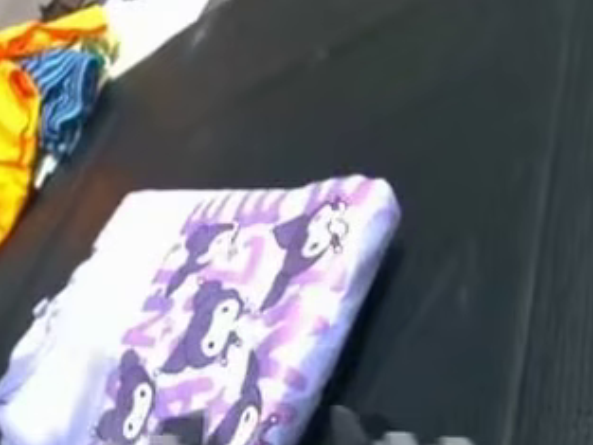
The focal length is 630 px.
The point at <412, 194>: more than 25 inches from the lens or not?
No
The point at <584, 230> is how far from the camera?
0.222 meters
